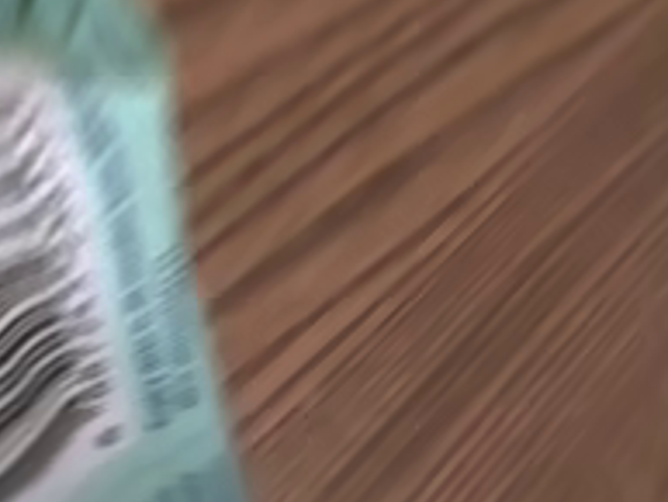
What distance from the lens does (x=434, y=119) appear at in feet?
0.457

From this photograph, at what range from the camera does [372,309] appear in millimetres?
138

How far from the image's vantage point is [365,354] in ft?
0.460

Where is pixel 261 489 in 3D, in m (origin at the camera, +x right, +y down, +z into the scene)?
(-0.008, 0.027, 0.130)

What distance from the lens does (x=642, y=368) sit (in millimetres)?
216

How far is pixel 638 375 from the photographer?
0.216 metres

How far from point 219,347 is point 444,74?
1.79 inches

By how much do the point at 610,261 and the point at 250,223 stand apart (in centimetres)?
9.4

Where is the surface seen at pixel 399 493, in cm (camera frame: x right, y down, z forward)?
(0.9, 3.3, 15.5)

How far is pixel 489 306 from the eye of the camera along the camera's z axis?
0.533 ft

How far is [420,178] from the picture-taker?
14.0 cm

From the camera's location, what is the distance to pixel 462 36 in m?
0.140

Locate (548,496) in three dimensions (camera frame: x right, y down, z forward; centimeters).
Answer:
(3.8, 4.3, 19.6)

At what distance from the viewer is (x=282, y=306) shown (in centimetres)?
12.5
